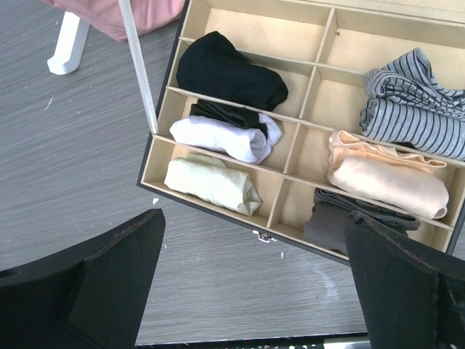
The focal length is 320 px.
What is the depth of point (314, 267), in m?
0.361
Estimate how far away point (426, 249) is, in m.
0.095
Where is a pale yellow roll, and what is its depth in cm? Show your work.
Position in the image: (211, 182)
Endpoints: (169, 165), (259, 197)
Size in pixels = sqrt((259 - 169)**2 + (197 - 165)**2) = 96 px
Physical size ~ 10.9 cm
Distance from the camera = focal length * physical size / size in pixels = 320 * 10.9 / 96 = 36.3 cm
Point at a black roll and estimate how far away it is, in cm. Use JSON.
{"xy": [229, 73], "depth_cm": 31.3}
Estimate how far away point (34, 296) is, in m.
0.064
